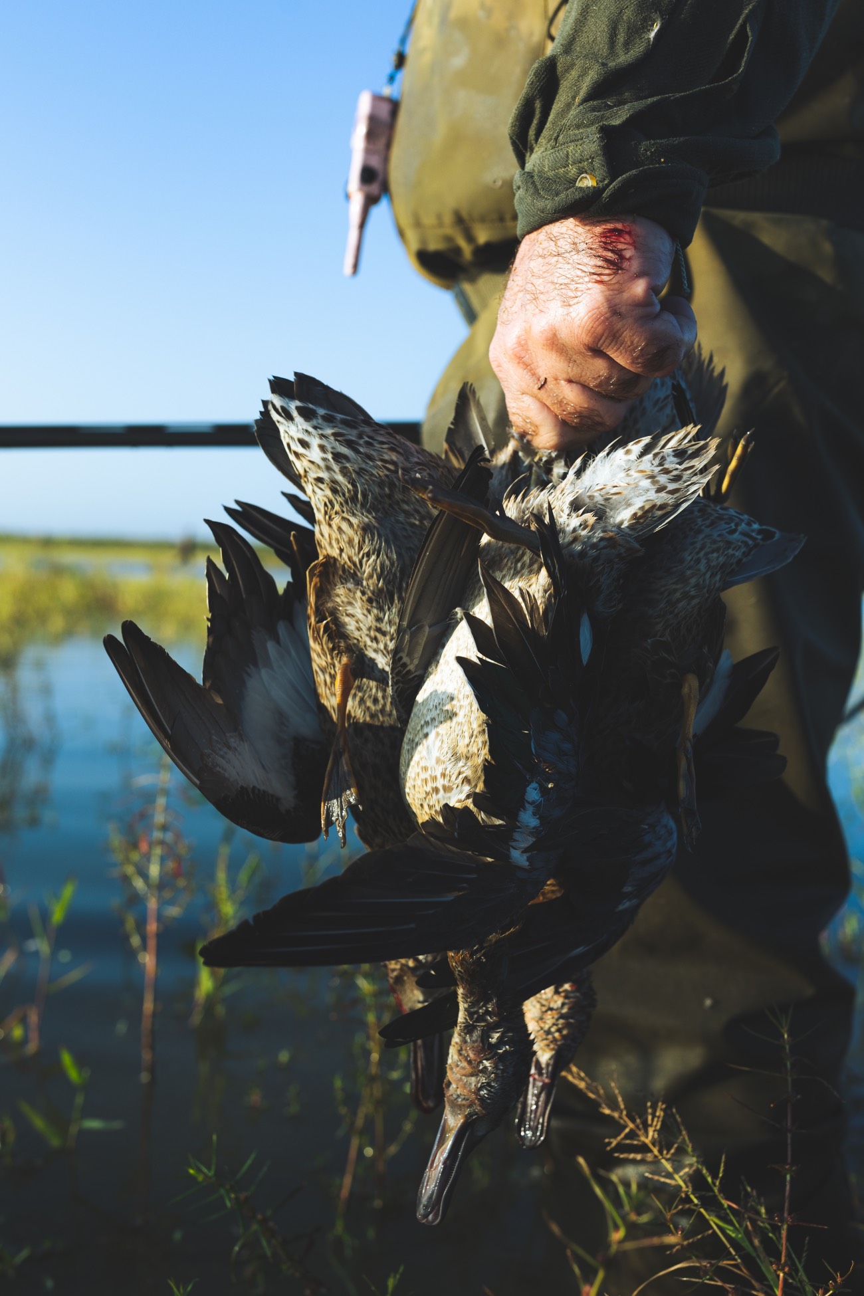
What's the camera's distance to the jacket cuff? 26 inches
